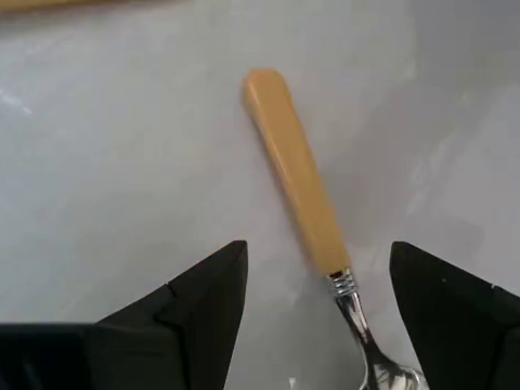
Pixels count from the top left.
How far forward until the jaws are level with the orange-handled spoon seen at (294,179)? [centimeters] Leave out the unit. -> 3.4
